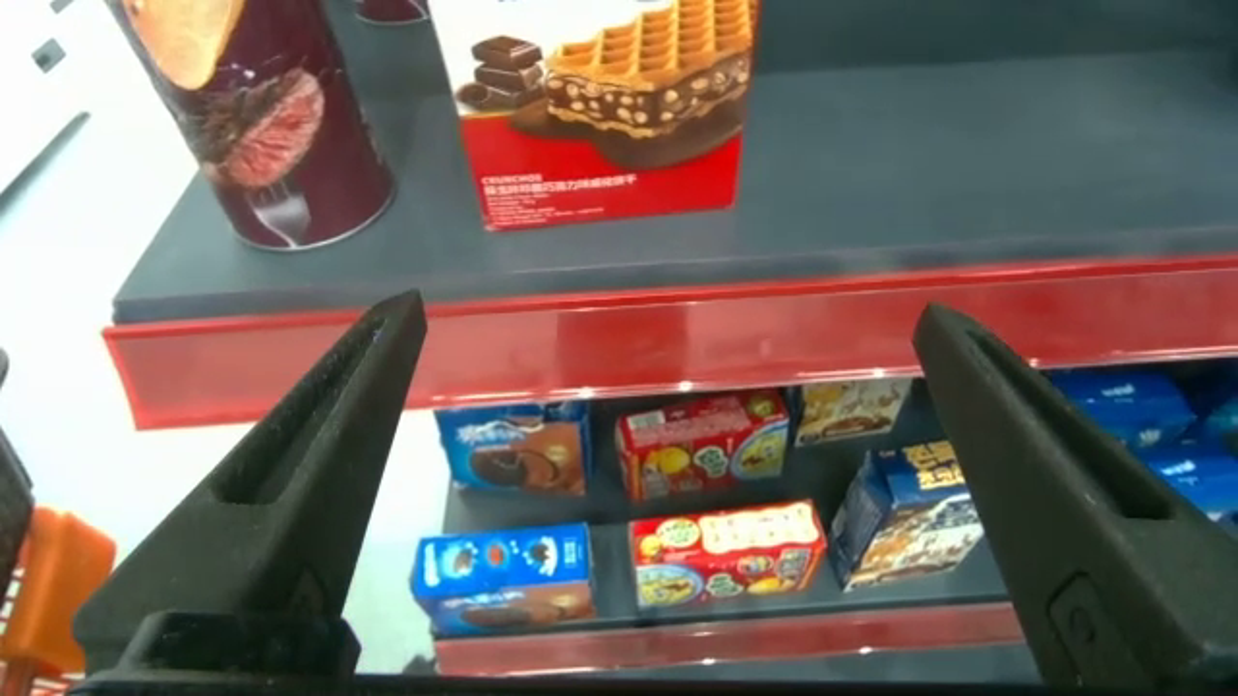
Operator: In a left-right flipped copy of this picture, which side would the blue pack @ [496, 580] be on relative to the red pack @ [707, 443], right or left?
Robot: Right.
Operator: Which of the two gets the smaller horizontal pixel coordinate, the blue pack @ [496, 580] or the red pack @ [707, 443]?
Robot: The blue pack.
